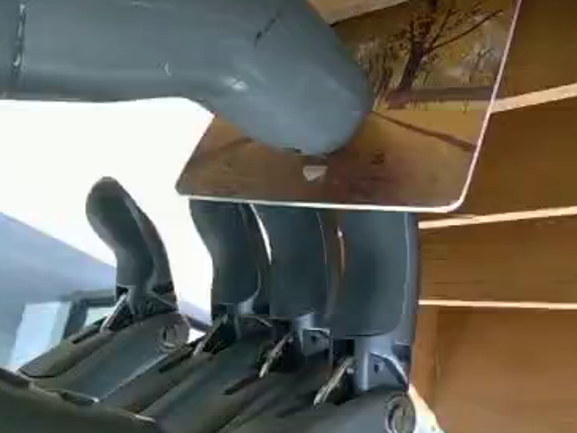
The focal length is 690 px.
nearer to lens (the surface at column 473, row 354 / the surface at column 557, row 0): surface at column 557, row 0
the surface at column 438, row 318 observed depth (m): 0.224
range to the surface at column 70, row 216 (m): 0.516
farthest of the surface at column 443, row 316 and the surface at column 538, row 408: surface at column 443, row 316
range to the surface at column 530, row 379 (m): 0.198
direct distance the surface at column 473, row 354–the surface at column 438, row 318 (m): 0.018
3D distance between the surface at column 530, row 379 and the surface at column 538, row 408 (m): 0.009
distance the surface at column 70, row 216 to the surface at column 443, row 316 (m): 0.359
